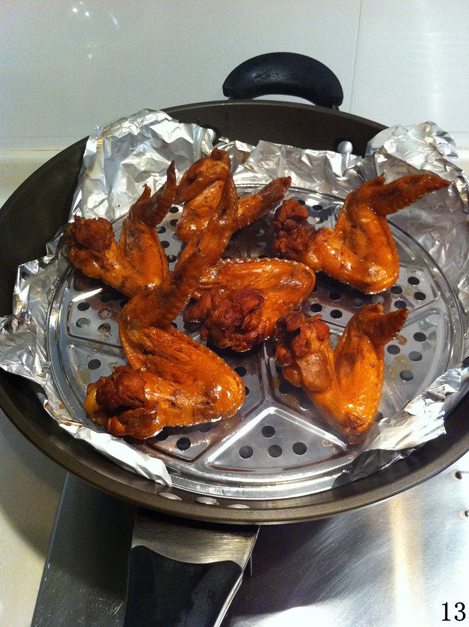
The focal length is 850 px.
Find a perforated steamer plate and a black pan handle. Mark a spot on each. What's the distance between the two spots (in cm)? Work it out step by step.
Perforated steamer plate: at (270, 402), depth ≈ 54.5 cm
Black pan handle: at (284, 80), depth ≈ 65.7 cm
Offset in the image plane ≈ 23.9 cm
Depth offset = 65.7 - 54.5 = 11.2 cm
Distance = sqrt(offset in the image plane^2 + depth offset^2) = sqrt(23.9^2 + 11.2^2) = 26.4 cm
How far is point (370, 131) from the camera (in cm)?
66.4
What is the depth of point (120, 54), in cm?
82.5
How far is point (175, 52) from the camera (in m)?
0.825
